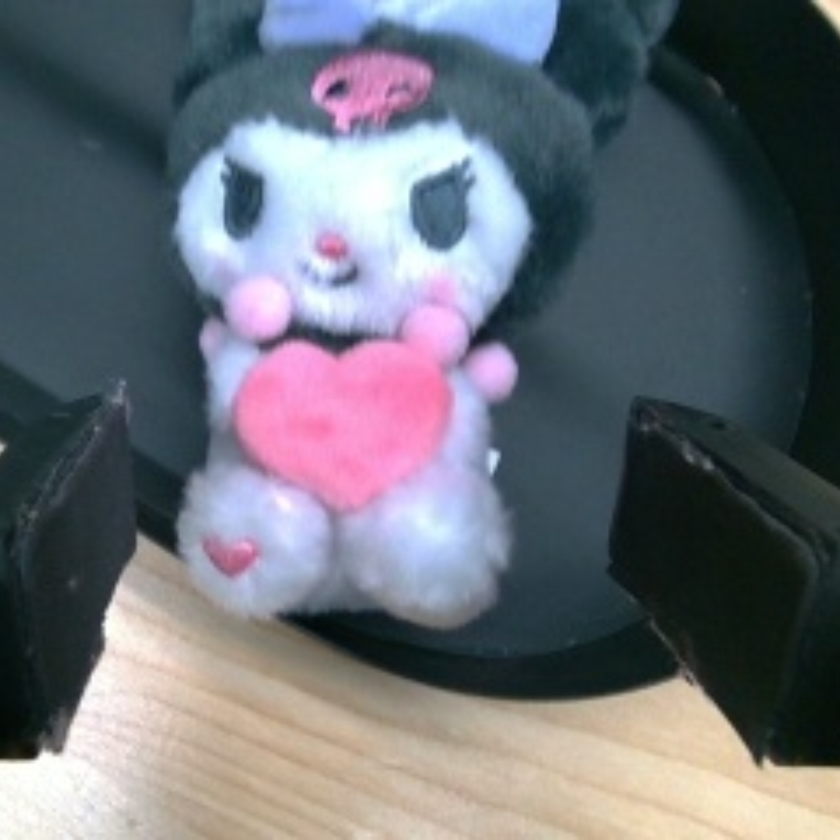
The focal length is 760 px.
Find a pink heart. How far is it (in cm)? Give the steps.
Location: (341, 414)
Edges: (259, 363), (430, 460)
Apparent size = √((430 − 259)² + (460 − 363)²) = 197 px
Actual size ≈ 2.8 cm
Depth = focal length × actual size ÷ apparent size = 760 × 2.8 ÷ 197 = 10.8 cm
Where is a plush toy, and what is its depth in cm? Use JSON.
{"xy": [390, 127], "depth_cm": 11.2}
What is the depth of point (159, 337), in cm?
15.8
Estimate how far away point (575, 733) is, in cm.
15.9
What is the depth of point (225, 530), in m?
0.110
